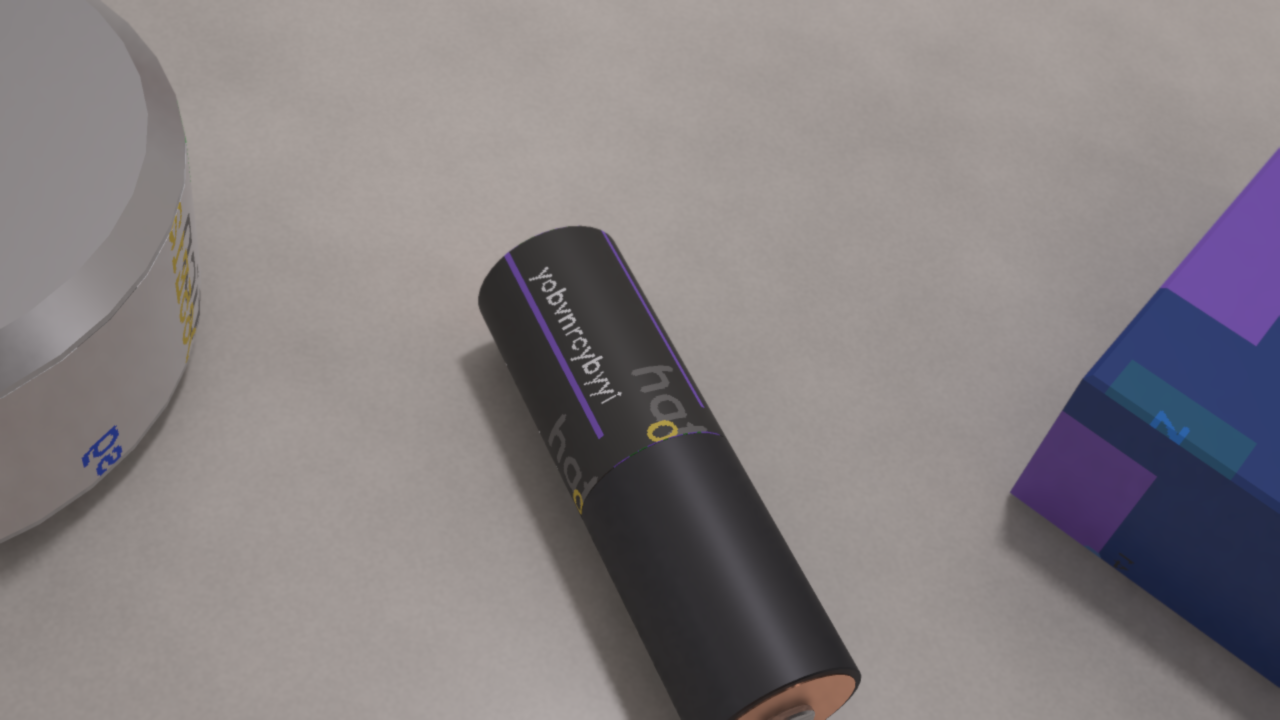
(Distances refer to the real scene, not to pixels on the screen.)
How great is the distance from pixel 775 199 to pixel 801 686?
0.096 m

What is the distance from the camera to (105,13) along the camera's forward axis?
0.195m

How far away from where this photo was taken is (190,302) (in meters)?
0.196

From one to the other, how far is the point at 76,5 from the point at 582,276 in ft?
0.239

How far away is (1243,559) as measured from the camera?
0.625 feet

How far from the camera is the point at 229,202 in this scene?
22.3 centimetres

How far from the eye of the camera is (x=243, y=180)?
8.90 inches

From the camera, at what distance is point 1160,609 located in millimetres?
205

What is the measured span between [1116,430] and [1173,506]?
12 millimetres

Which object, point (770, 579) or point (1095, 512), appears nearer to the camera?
point (770, 579)

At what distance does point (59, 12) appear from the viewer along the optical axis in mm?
192

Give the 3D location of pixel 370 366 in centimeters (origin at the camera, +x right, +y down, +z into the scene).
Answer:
(-3.7, 0.1, 20.9)

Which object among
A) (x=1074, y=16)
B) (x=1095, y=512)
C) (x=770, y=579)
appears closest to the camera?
(x=770, y=579)

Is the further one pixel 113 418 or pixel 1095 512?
pixel 1095 512

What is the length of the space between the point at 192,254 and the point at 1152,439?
12.3 cm

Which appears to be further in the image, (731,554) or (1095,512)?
(1095,512)

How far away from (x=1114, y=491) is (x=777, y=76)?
0.320 ft

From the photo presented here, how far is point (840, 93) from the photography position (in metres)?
0.259

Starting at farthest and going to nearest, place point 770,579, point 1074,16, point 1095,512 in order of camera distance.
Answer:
point 1074,16, point 1095,512, point 770,579

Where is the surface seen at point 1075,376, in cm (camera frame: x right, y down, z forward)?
(6.6, 0.2, 22.8)

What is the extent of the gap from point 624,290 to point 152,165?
0.198 ft

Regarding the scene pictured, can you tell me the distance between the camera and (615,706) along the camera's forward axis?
18.4 cm

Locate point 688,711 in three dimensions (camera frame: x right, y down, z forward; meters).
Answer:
(0.005, 0.040, 0.172)
